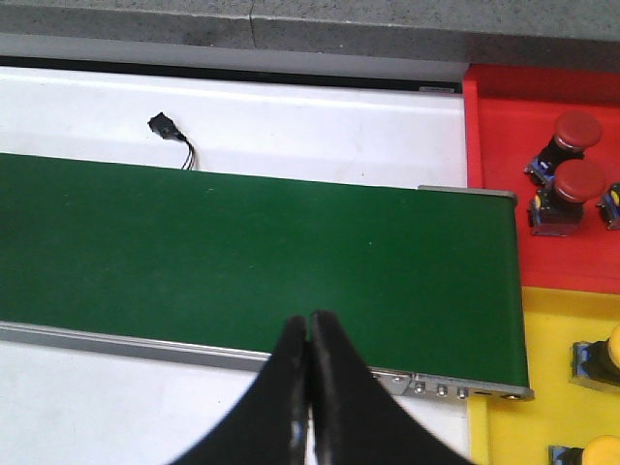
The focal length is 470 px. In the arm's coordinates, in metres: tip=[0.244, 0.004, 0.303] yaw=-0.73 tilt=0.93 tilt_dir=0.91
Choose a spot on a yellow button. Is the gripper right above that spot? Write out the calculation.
Yellow button: pixel (602, 445)
Going straight down, the gripper lands at: (350, 458)
Offset right in the image: about 0.152 m
Offset up in the image: about 0.002 m
Image right, in the arm's axes = (cos(yaw), sin(yaw)) = (cos(-0.73), sin(-0.73)) = (0.745, -0.667)
Image up, in the arm's axes = (-sin(yaw), cos(yaw)) = (0.667, 0.745)
Move = offset right * image right + offset up * image up = 0.152 * (0.745, -0.667) + 0.002 * (0.667, 0.745) = (0.115, -0.100) m
Target = tip + move = (0.244, 0.004) + (0.115, -0.100) = (0.359, -0.096) m
Distance to move = sqrt(0.115^2 + (-0.100)^2) = 0.152 m
Lined up (within 0.02 m)? 0.152 >= 0.02, so no
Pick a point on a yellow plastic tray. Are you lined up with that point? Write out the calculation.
Yellow plastic tray: pixel (569, 414)
Going straight down, the gripper lands at: (350, 458)
Offset right in the image: about 0.162 m
Offset up in the image: about 0.031 m
Image right, in the arm's axes = (cos(yaw), sin(yaw)) = (cos(-0.73), sin(-0.73)) = (0.745, -0.667)
Image up, in the arm's axes = (-sin(yaw), cos(yaw)) = (0.667, 0.745)
Move = offset right * image right + offset up * image up = 0.162 * (0.745, -0.667) + 0.031 * (0.667, 0.745) = (0.141, -0.085) m
Target = tip + move = (0.244, 0.004) + (0.141, -0.085) = (0.385, -0.081) m
Distance to move = sqrt(0.141^2 + (-0.085)^2) = 0.165 m
Lined up (within 0.02 m)? 0.165 >= 0.02, so no
